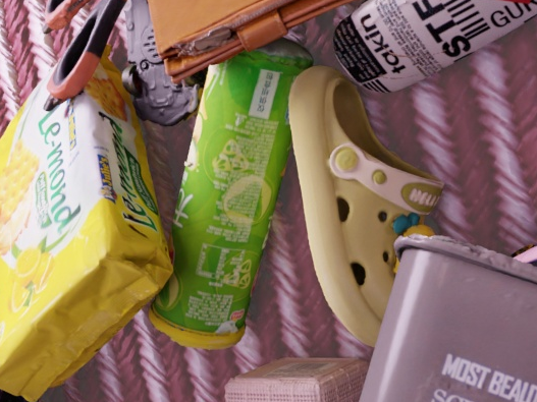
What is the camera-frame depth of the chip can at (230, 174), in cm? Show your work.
Edges: (268, 44), (189, 347)
Real size across the line of sight ≈ 22.1 cm
Size in pixels = sqrt((268 - 189)^2 + (347 - 44)^2) = 313 px
Focal length ≈ 940 px
Distance = focal length * real size / size in pixels = 940 * 22.1 / 313 = 66.4 cm
